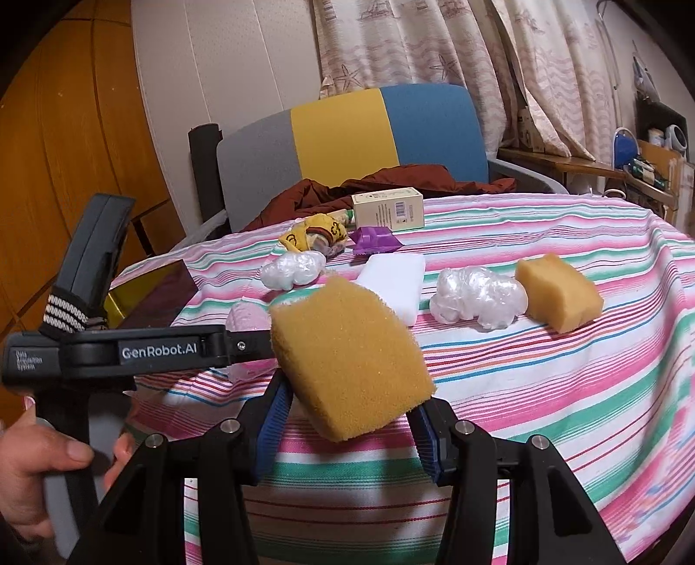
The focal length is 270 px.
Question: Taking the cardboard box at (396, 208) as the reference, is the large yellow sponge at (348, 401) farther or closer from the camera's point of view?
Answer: closer

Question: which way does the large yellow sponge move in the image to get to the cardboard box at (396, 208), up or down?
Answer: up

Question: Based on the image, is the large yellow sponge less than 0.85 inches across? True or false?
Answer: false

